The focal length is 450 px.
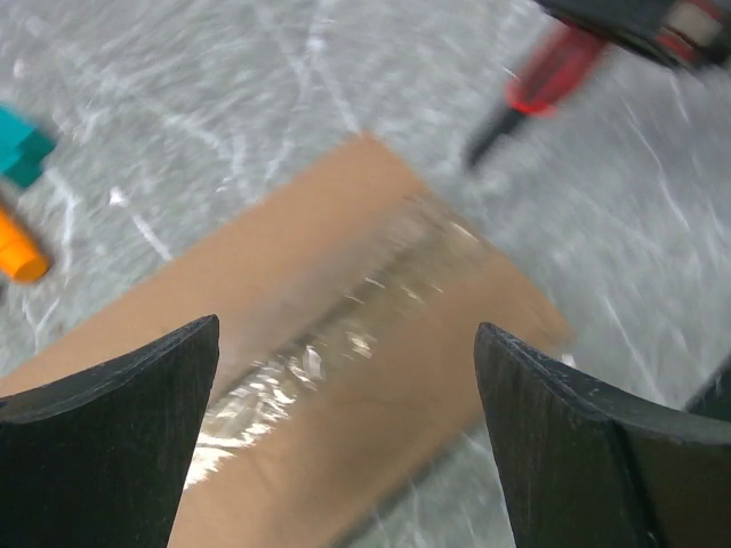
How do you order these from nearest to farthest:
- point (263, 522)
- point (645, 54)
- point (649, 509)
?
point (649, 509)
point (263, 522)
point (645, 54)

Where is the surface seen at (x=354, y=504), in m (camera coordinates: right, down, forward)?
(-0.004, 0.102, 0.199)

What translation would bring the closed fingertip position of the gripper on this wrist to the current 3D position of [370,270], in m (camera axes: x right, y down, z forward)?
(0.009, -0.021, 0.086)

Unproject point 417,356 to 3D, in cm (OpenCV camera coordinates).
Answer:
(2.6, 3.9, 21.9)

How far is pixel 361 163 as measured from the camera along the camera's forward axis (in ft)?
0.84

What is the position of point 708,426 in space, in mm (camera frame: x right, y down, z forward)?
(53, 23, 67)

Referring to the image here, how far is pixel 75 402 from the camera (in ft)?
0.26

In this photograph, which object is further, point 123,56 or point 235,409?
point 123,56

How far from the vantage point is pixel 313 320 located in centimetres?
22.8

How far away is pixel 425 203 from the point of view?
246 millimetres

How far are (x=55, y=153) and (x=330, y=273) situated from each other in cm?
32.8

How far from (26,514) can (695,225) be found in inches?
16.78

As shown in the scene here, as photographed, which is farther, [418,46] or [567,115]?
[418,46]

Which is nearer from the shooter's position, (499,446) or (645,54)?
(499,446)

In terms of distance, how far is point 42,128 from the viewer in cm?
41.0

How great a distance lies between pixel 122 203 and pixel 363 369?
0.923 feet

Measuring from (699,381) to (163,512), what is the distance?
1.135ft

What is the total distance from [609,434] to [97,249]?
1.296 feet

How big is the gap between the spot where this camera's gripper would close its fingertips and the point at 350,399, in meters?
0.08

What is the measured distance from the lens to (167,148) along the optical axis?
39.6 centimetres

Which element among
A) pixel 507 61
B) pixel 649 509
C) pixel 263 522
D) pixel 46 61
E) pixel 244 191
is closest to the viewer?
pixel 649 509

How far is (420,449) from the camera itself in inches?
8.07

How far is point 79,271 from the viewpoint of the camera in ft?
1.18

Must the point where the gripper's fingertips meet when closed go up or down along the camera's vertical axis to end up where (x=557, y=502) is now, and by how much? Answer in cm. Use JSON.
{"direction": "down", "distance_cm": 2.6}

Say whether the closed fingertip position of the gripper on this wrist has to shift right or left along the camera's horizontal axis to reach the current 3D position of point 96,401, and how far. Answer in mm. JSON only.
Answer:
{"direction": "left", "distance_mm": 43}

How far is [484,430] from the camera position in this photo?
0.30 m

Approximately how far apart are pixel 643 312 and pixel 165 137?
1.379 feet
